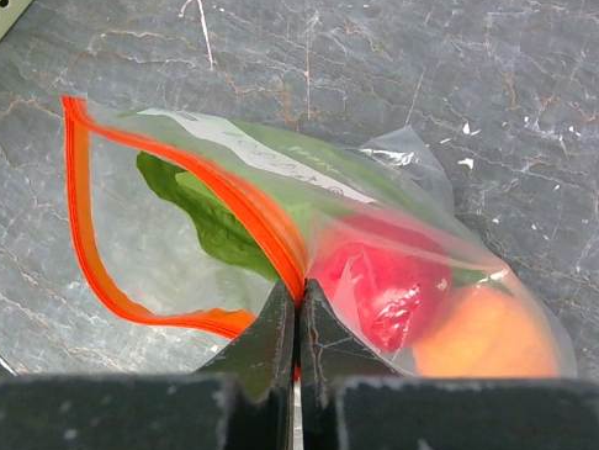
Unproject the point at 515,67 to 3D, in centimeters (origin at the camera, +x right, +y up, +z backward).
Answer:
(15.7, 11.5, -34.8)

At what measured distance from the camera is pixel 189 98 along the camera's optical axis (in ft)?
1.26

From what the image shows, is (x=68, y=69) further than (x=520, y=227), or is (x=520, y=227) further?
(x=68, y=69)

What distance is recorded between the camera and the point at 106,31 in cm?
40.1

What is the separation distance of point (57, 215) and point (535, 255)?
1.211ft

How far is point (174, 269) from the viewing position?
37.3cm

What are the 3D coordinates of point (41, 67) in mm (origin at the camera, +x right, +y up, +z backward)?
(-218, 133, -407)

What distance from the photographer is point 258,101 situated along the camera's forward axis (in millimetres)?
375

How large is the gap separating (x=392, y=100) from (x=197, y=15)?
172mm

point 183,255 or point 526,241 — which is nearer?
point 526,241

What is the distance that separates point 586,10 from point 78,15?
1.309 ft

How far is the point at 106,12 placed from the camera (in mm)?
402

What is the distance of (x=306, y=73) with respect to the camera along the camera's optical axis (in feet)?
1.22

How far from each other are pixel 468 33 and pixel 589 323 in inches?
8.82

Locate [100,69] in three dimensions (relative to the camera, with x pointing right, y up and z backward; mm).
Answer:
(-164, 128, -398)

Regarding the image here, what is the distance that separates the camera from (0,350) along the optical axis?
0.39m

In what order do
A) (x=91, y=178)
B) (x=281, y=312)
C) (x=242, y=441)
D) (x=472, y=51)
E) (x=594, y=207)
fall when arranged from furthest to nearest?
(x=91, y=178), (x=472, y=51), (x=594, y=207), (x=281, y=312), (x=242, y=441)

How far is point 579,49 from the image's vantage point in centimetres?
34.2

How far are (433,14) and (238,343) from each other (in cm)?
34.1

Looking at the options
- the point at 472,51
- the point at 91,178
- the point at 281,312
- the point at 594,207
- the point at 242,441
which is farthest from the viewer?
the point at 91,178

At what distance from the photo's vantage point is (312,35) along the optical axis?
1.224 feet

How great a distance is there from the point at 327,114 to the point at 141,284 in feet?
0.64
